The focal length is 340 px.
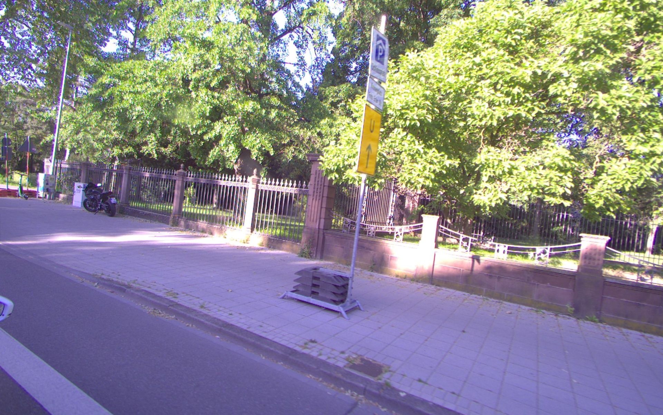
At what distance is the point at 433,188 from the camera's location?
23.2ft

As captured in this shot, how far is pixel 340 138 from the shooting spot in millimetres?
8477

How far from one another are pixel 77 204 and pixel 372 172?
52.0ft

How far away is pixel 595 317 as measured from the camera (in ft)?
19.9

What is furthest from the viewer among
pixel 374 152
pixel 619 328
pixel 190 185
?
pixel 190 185

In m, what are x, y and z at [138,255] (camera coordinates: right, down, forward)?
(-4.39, 0.83, 7.72)

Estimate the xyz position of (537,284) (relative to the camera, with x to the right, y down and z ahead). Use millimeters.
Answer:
(3937, 1254, 6564)

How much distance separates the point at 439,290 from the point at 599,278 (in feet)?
9.12

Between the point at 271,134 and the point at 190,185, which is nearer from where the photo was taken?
the point at 271,134

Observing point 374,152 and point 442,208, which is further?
point 442,208

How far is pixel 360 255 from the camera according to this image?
8538mm

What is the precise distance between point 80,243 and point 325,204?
603 centimetres

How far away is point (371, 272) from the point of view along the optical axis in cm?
825

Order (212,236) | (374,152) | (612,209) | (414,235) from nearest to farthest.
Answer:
(374,152)
(612,209)
(212,236)
(414,235)

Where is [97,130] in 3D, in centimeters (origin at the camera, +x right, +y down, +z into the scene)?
(-1312, -461, 1900)

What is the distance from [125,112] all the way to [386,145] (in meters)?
12.1

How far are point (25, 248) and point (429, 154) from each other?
8835mm

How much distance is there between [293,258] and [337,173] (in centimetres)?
271

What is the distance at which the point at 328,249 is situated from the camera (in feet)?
29.6

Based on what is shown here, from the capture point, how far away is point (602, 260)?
20.0ft

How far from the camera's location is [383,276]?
7.99 metres

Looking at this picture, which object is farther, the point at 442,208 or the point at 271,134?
the point at 271,134

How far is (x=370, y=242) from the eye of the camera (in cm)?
839
